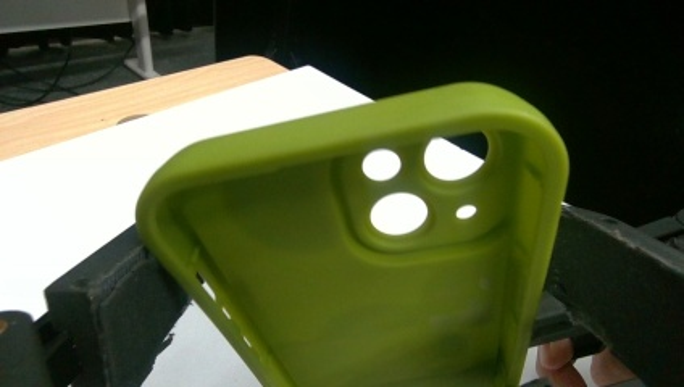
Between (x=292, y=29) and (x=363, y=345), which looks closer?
(x=363, y=345)

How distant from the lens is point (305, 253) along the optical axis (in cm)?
8.5

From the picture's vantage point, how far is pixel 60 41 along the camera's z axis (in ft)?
5.265

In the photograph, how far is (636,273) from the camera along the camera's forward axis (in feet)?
0.208

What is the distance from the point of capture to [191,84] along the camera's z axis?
0.434 metres

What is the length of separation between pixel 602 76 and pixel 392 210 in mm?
588

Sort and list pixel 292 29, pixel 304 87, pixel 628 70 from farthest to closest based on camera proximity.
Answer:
1. pixel 292 29
2. pixel 628 70
3. pixel 304 87

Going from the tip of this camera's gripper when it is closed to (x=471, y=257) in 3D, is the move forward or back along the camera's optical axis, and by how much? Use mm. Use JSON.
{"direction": "back", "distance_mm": 25}

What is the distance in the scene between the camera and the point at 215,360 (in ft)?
0.644

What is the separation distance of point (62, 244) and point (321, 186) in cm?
23.4

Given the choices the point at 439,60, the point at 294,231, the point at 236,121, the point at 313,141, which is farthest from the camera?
the point at 439,60

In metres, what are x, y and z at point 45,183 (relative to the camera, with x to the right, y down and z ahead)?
(-0.217, -0.008, 0.255)

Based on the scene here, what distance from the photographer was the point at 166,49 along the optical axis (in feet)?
6.071

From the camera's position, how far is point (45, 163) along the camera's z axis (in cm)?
26.8

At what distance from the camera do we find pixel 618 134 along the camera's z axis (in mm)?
653

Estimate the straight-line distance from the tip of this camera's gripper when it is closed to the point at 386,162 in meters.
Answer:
0.259

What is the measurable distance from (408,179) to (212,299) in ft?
0.161

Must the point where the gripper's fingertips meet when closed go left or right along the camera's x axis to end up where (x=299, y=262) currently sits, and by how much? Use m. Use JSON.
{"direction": "left", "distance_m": 0.020}

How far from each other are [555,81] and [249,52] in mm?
1181

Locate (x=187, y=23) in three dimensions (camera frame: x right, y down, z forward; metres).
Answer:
(-0.908, -1.005, 2.048)

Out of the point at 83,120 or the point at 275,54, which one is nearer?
the point at 83,120

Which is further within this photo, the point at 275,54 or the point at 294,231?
the point at 275,54

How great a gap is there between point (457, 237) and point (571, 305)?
0.096ft

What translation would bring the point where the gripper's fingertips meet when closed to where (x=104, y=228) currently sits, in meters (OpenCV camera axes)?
(-0.174, 0.016, 0.126)

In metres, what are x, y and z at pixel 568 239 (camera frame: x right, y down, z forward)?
(0.051, 0.010, 0.078)

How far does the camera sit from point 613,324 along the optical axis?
0.069 metres
